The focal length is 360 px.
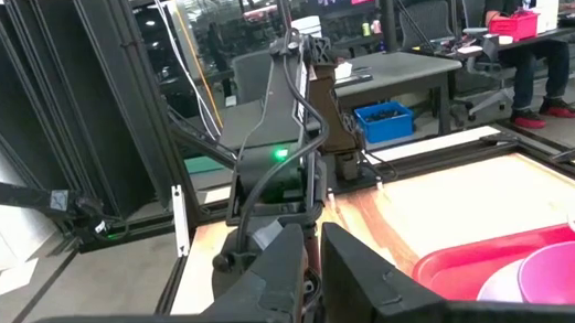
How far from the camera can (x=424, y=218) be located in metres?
0.664

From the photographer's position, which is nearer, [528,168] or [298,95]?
[298,95]

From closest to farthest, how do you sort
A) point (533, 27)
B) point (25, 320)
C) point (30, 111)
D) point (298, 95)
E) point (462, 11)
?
point (298, 95), point (25, 320), point (533, 27), point (30, 111), point (462, 11)

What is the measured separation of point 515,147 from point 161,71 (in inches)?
154.25

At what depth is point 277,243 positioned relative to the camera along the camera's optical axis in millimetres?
87

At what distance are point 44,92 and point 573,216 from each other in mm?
3492

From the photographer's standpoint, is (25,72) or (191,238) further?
(25,72)

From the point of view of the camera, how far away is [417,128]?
12.120 ft

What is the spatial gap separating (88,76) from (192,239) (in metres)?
3.016

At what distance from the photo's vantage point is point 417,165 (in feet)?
2.823

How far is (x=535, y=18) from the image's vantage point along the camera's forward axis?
262.9cm

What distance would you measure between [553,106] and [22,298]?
16.039ft

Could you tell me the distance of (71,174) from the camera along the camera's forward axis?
3172 millimetres

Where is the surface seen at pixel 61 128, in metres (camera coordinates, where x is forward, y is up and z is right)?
(3.036, 0.287, -1.966)

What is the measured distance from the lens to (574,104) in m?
3.556

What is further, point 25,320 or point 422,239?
point 25,320

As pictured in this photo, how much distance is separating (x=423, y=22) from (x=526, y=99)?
1313 millimetres

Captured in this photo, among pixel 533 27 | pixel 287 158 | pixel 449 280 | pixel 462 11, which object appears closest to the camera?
pixel 287 158

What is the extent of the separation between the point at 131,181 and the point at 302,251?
3782 mm

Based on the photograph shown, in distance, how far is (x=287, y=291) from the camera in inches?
2.48

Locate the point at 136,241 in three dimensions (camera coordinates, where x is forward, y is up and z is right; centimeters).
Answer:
(84.1, -19.5, -36.5)

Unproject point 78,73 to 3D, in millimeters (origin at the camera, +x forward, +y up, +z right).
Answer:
(3109, 777, -1841)

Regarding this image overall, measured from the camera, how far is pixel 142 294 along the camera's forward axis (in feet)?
7.492
